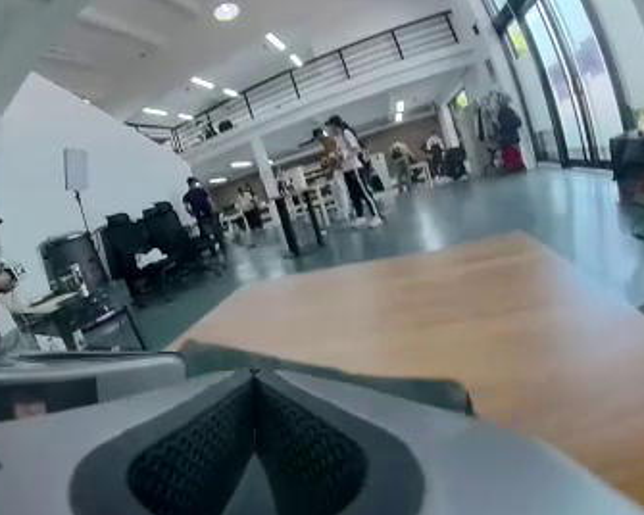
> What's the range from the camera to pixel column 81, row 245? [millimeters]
~2430 millimeters
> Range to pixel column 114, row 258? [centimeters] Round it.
~282 centimeters
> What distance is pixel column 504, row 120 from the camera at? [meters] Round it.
~4.61 meters
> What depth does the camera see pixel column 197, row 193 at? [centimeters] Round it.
~431 centimeters
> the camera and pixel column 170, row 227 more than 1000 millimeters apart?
yep
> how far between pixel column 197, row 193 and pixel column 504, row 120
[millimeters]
~5505 millimeters
